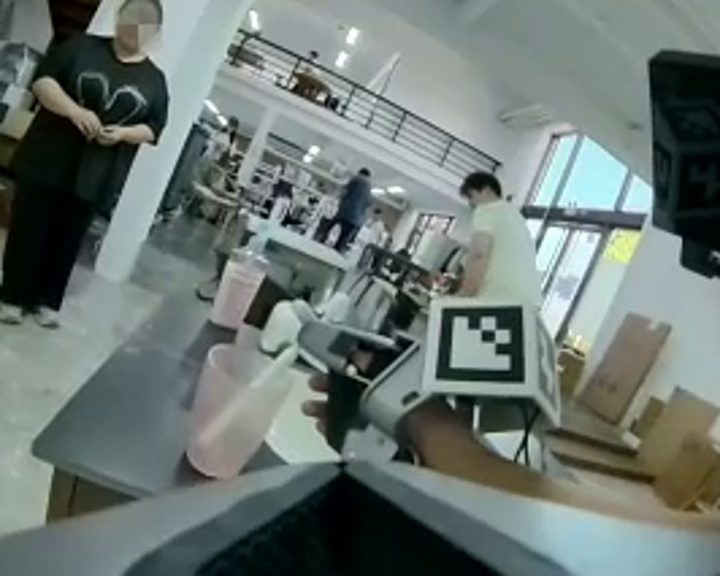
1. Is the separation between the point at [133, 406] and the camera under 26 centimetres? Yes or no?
no
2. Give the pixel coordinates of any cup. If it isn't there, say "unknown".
[223, 406]
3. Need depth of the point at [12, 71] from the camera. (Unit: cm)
263 centimetres
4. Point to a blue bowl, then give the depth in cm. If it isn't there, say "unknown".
unknown
